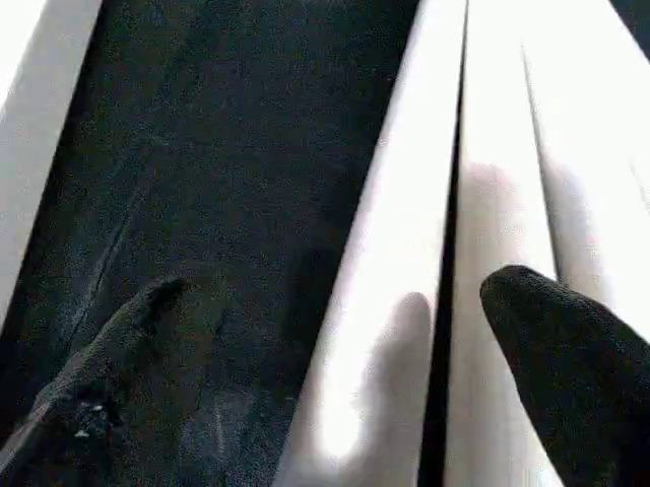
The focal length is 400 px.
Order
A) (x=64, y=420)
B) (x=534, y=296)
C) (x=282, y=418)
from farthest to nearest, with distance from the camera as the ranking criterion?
(x=282, y=418)
(x=534, y=296)
(x=64, y=420)

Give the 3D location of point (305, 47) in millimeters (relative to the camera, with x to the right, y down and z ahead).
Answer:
(-13, -130, 261)

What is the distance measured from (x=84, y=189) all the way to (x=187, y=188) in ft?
0.160

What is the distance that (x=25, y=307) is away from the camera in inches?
6.55

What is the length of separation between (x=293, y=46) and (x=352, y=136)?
85 millimetres

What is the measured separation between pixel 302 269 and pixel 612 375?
13.3 cm

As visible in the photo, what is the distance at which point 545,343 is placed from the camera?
0.270 feet

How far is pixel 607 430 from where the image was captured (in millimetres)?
66

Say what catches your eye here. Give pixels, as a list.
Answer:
- leg (381,264)

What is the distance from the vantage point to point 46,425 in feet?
0.172

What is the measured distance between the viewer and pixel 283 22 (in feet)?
0.889

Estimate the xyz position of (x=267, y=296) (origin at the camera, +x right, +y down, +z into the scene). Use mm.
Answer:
(-26, 22, 178)

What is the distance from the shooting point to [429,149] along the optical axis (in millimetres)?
171

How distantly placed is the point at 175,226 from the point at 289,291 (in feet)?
0.208

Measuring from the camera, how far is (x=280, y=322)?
17.3 cm

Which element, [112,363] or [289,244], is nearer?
[112,363]

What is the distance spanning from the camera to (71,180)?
0.197 meters

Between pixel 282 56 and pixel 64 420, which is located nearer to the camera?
pixel 64 420
